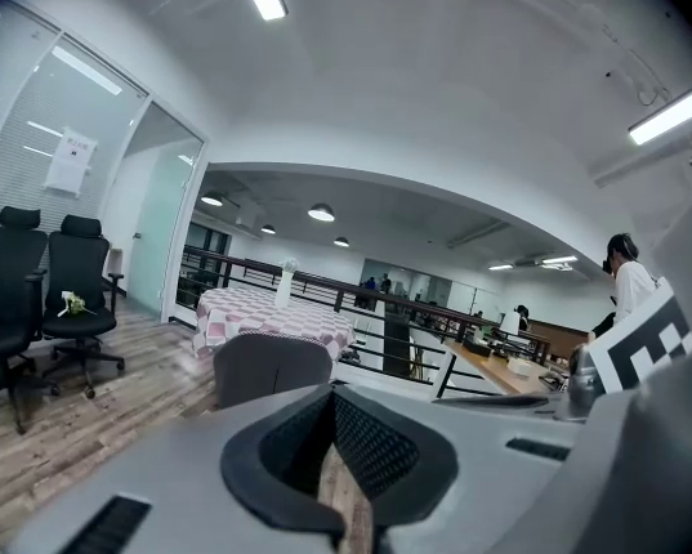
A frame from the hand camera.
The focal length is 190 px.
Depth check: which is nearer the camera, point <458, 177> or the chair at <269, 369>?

chair at <269, 369>

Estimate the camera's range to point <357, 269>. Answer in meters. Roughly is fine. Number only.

6.63

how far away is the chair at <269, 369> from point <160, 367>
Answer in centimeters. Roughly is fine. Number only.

143

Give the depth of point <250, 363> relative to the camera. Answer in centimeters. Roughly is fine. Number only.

52

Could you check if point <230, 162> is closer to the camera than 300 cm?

yes

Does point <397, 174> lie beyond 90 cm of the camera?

yes

